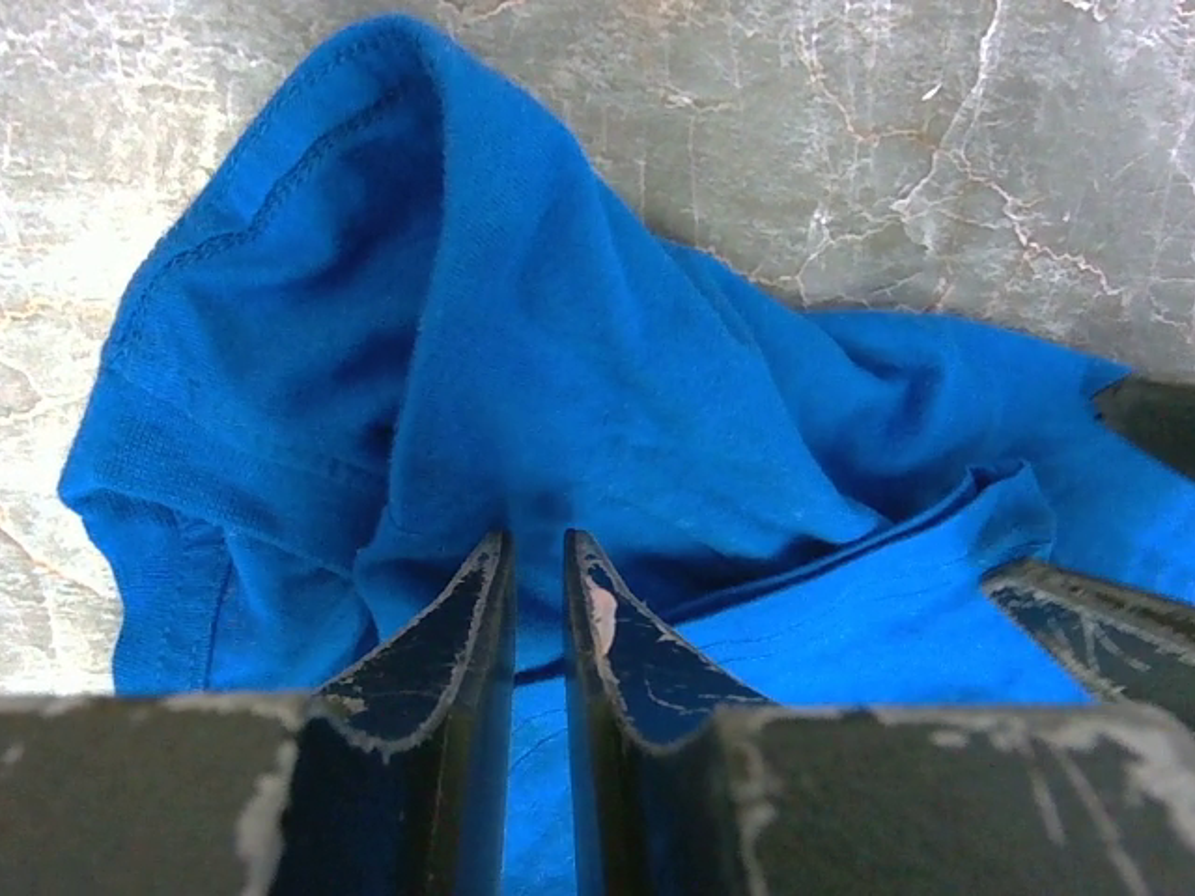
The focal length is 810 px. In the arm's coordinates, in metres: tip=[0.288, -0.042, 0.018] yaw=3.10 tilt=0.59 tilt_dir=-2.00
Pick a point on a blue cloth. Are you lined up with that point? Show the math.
Blue cloth: at (421, 363)
Spot straight below the gripper: (536, 551)
Gap right in the image ≈ -0.021 m
Gap up in the image ≈ 0.040 m
Image right, in the arm's axes = (cos(yaw), sin(yaw)) = (cos(3.10), sin(3.10)) = (-0.999, 0.042)
Image up, in the arm's axes = (-sin(yaw), cos(yaw)) = (-0.042, -0.999)
Move = gap right × image right + gap up × image up = -0.021 × (-0.999, 0.042) + 0.040 × (-0.042, -0.999) = (0.019, -0.041) m
New position = tip + move = (0.288, -0.042) + (0.019, -0.041) = (0.307, -0.083) m
Length of the move = √(0.019² + (-0.041)²) = 0.045 m
Lined up (within 0.02 m)? 0.045 ≥ 0.02, so no
